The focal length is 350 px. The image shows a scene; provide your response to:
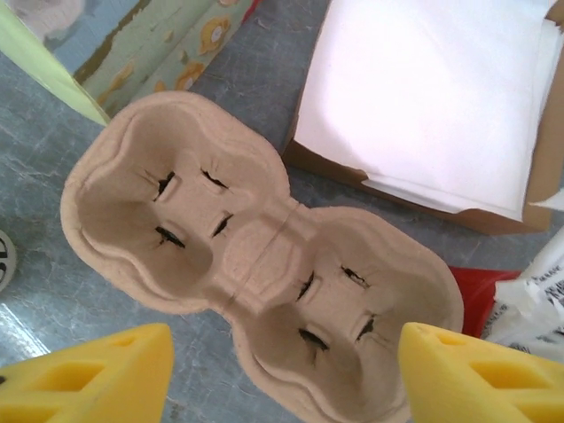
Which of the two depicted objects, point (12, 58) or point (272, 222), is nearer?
point (272, 222)

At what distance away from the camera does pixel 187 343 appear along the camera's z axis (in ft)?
0.88

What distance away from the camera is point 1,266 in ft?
0.82

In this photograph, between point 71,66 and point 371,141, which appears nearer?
point 71,66

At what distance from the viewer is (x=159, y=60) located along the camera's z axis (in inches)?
8.69

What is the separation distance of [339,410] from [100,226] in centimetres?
15.6

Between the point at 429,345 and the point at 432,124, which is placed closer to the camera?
the point at 429,345

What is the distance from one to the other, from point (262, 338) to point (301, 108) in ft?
0.52

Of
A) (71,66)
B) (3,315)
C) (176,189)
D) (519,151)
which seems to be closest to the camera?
(71,66)

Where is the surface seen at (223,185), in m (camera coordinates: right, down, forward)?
(-0.037, -0.016, 0.221)

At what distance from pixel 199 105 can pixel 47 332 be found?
0.21 metres

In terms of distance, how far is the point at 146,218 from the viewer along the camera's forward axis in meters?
0.21

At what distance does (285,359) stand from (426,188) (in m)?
0.17

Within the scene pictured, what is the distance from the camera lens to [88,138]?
0.28m

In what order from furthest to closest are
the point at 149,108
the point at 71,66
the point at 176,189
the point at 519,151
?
the point at 519,151, the point at 176,189, the point at 149,108, the point at 71,66

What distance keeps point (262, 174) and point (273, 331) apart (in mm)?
86

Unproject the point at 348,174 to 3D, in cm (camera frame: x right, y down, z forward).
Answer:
(4.9, -2.8, 25.9)

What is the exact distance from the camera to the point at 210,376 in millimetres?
269

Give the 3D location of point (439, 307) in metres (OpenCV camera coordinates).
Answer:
(0.082, 0.050, 0.178)

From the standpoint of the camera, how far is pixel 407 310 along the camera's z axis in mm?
194

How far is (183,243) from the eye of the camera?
0.21 metres

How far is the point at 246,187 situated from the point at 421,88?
0.575ft

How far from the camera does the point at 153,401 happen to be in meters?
0.08
